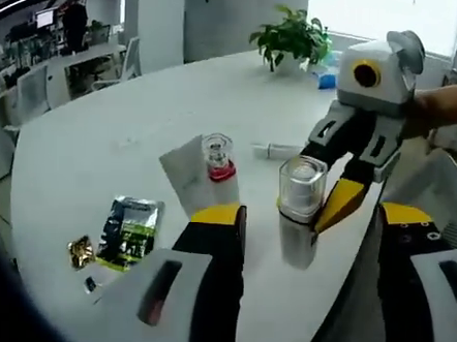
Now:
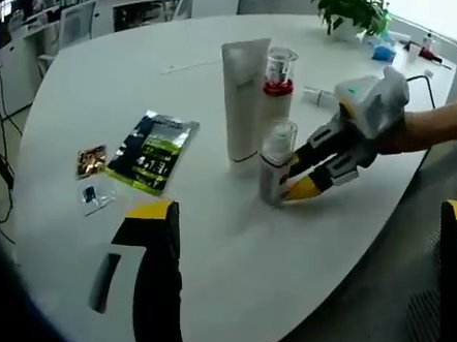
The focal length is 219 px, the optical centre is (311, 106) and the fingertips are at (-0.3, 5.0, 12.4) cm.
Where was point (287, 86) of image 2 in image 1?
[230, 168]
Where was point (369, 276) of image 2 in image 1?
[346, 312]
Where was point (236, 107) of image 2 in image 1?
[187, 202]
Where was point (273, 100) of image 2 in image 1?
[220, 185]
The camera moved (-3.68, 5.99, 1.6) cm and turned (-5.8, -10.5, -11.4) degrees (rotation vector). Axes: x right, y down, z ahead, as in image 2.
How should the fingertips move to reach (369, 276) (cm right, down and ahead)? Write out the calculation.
In image 1: (346, 312)
Lens distortion: too large to triangulate
Depth by eye ≈ 19.6 cm
Right of the camera ≈ 7.0 cm
Down from the camera ≈ 20.3 cm
Offset = (right, down, depth) − fingertips = (7.0, 20.3, 19.6) − (-0.3, 5.0, 12.4) = (7.3, 15.3, 7.2) cm
Between the fingers? no
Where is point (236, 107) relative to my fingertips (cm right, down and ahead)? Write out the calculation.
In image 1: (187, 202)
Lens distortion: too large to triangulate
Depth by eye ≈ 22.8 cm
Right of the camera ≈ -8.1 cm
Down from the camera ≈ 0.2 cm
Offset = (right, down, depth) − fingertips = (-8.1, 0.2, 22.8) − (-0.3, 5.0, 12.4) = (-7.8, -4.8, 10.4) cm
Between the fingers? no
